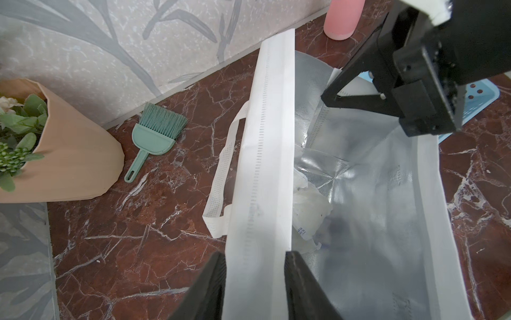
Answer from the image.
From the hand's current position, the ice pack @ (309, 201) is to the right.
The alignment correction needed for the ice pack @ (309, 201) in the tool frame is 10 cm right and 13 cm down.
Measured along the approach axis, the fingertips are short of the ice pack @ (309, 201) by 20 cm.
